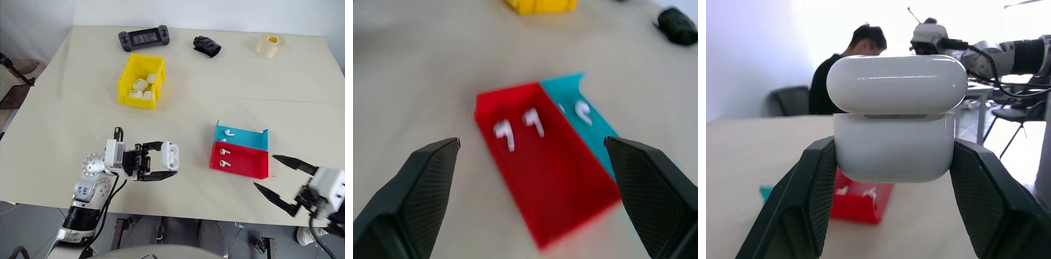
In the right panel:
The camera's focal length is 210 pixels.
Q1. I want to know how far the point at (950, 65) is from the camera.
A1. 3.0 inches

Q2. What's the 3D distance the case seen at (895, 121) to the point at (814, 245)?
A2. 2.0 inches

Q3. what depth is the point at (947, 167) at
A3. 3.4 inches

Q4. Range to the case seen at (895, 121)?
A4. 3.4 inches

